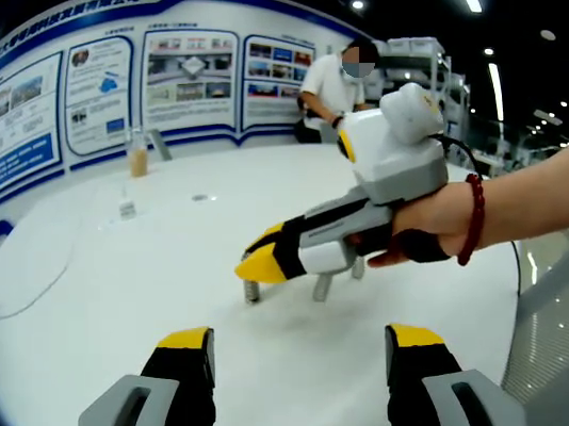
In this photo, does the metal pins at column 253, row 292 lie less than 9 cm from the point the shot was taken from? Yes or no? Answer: No
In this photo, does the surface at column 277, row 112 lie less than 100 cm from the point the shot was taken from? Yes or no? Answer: No
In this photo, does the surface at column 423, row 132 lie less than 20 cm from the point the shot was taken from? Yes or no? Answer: Yes
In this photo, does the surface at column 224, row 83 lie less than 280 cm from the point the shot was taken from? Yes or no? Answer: Yes
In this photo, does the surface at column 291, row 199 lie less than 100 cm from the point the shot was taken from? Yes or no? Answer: Yes
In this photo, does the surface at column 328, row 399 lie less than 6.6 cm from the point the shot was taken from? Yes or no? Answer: No
